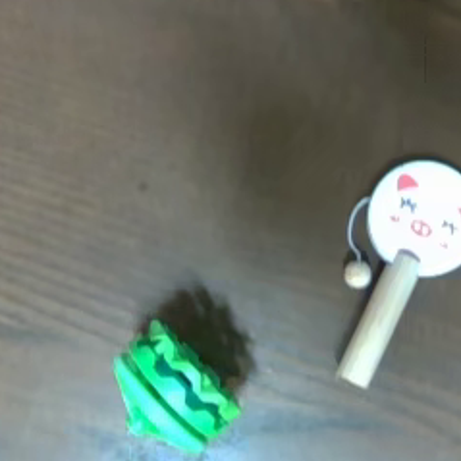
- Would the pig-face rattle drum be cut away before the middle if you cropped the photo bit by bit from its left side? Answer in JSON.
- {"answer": "no"}
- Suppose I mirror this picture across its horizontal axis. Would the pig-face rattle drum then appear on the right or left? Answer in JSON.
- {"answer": "right"}
